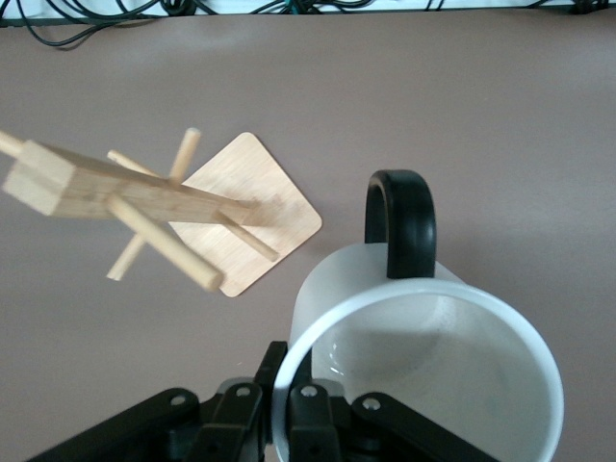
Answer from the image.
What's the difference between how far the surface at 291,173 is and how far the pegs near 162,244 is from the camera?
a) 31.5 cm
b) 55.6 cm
a
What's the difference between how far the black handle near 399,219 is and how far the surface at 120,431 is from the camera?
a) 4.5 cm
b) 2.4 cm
b
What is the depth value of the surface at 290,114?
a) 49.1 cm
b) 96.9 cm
a
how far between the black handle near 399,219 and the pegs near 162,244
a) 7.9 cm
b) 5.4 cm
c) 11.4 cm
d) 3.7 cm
c
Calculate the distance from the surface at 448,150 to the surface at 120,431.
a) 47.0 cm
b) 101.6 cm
a
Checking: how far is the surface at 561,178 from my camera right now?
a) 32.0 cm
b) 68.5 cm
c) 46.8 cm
c
